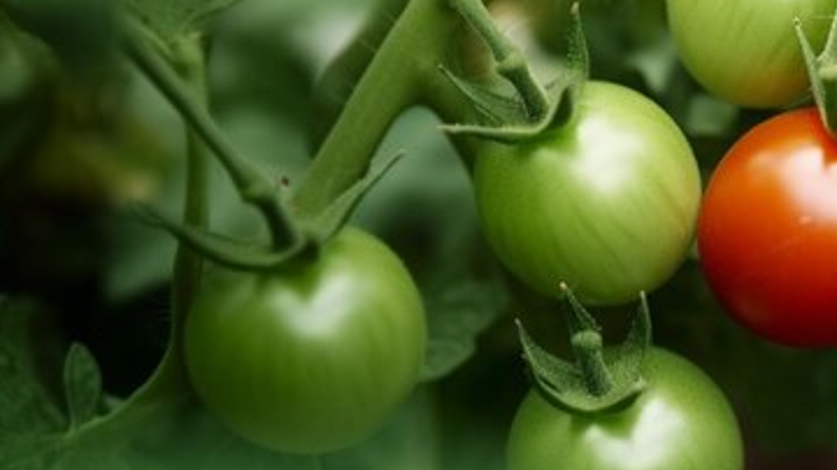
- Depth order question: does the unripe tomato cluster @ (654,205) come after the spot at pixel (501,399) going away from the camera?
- No.
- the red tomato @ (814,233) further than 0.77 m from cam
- No.
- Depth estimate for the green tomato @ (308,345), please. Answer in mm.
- 352 mm.
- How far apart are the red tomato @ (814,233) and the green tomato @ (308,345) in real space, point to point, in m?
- 0.07 m.
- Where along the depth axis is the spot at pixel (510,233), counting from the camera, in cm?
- 36 cm.
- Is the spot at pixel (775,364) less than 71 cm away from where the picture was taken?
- Yes.
